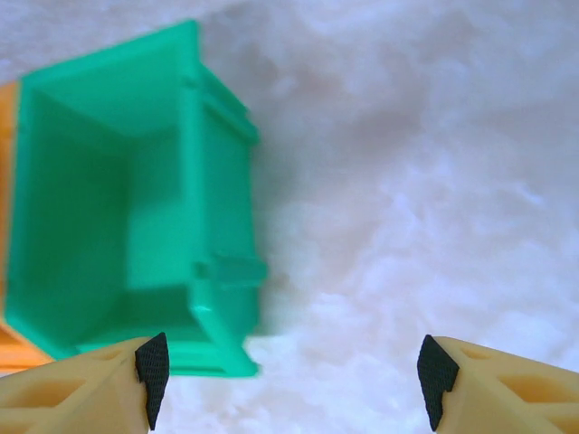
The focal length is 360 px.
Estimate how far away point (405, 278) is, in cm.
19.9
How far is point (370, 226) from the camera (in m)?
0.210
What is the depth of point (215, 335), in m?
0.170
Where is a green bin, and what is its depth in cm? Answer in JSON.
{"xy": [131, 235], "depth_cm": 26.0}
